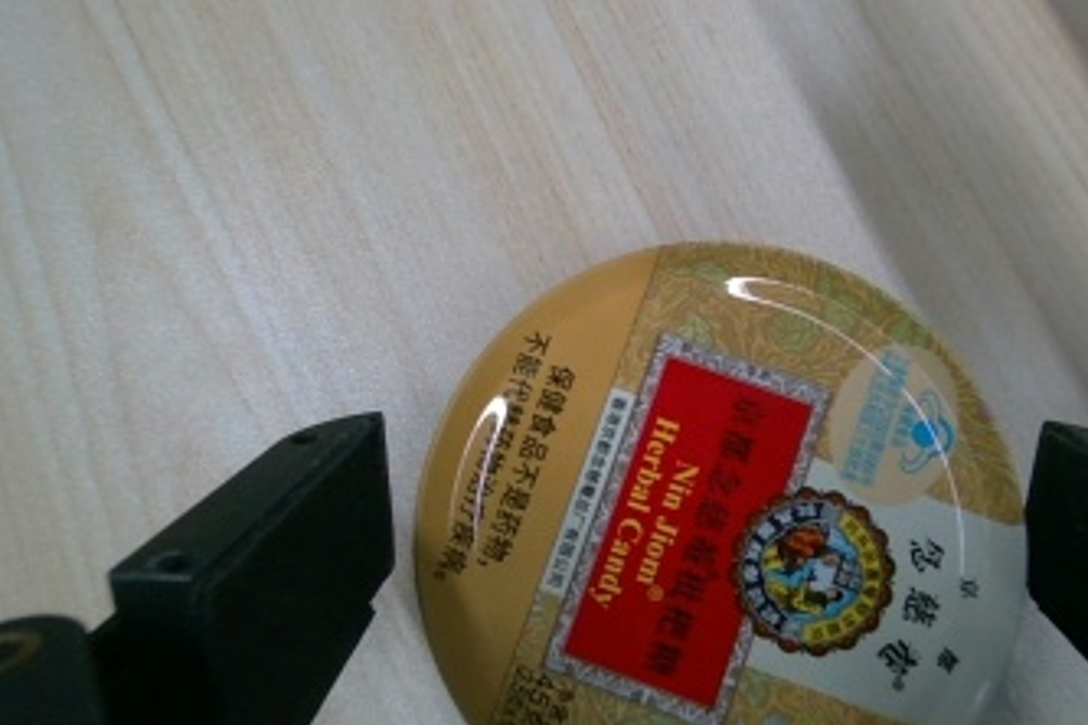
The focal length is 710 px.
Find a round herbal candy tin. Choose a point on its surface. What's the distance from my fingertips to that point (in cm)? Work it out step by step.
Where the fingertips would meet: at (688, 432), depth ≈ 11.2 cm
Round herbal candy tin: at (723, 504), depth ≈ 8.2 cm
Ahead = object depth - fingertip depth = 8.2 - 11.2 = -3.0 cm
Right of the fingertips ≈ 0.2 cm
Down from the fingertips ≈ 0.6 cm
Straight-line distance = √(ahead² + right² + down²) = √((-3.0)² + 0.2² + 0.6²) = 3.1 cm
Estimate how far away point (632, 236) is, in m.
0.11
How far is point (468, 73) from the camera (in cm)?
11.4
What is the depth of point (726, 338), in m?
0.08
